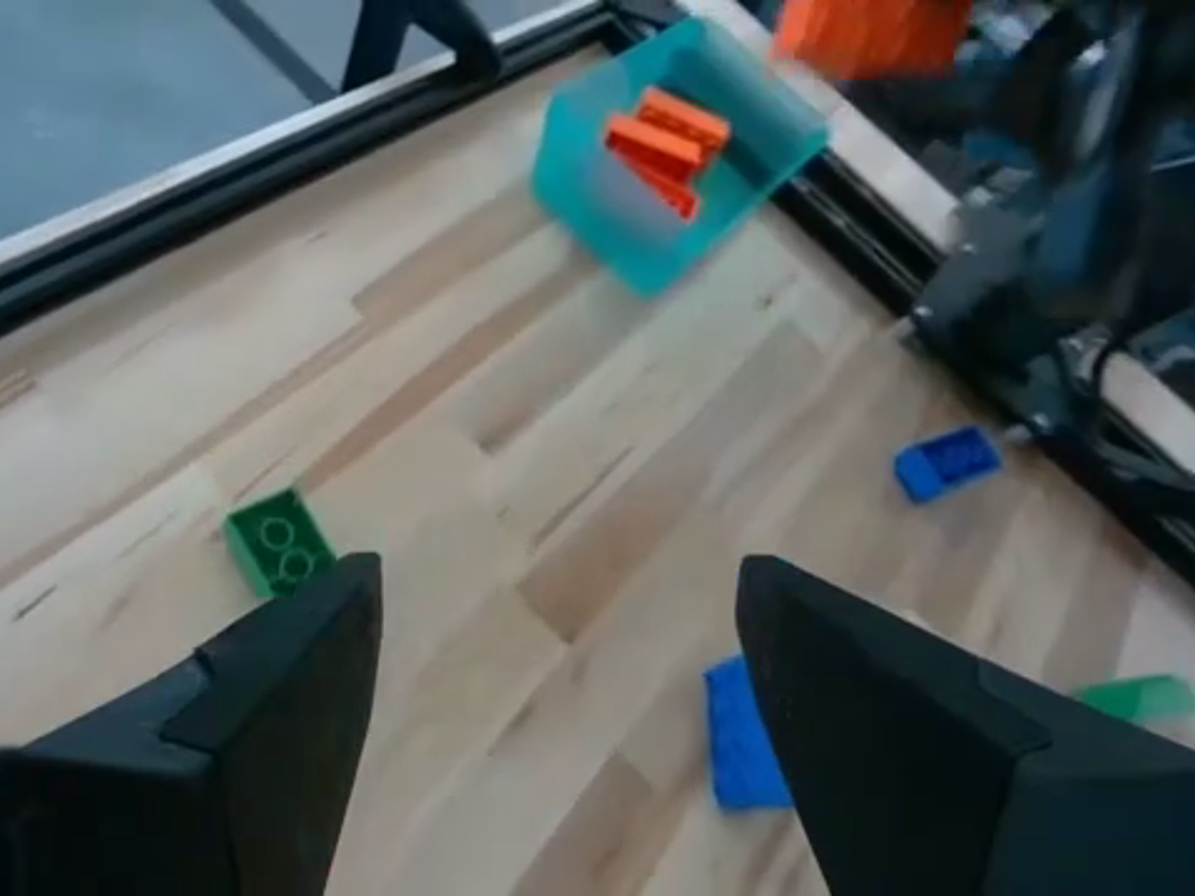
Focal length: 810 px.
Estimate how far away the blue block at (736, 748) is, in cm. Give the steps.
Physical span ≈ 6.2 cm
Edge pixels: (709, 671), (756, 805)
Apparent span = √((756 − 709)² + (805 − 671)²) = 142 px
Distance from the camera = focal length × physical span / apparent span = 810 × 6.2 / 142 = 35.4 cm
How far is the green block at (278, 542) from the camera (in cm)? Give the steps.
Physical span ≈ 3.3 cm
Edge pixels: (240, 565), (311, 523)
Apparent span = √((311 − 240)² + (565 − 523)²) = 82 px
Distance from the camera = focal length × physical span / apparent span = 810 × 3.3 / 82 = 32.6 cm
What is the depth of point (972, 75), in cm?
28.3
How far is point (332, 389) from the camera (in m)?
0.394
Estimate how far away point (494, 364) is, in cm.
43.5
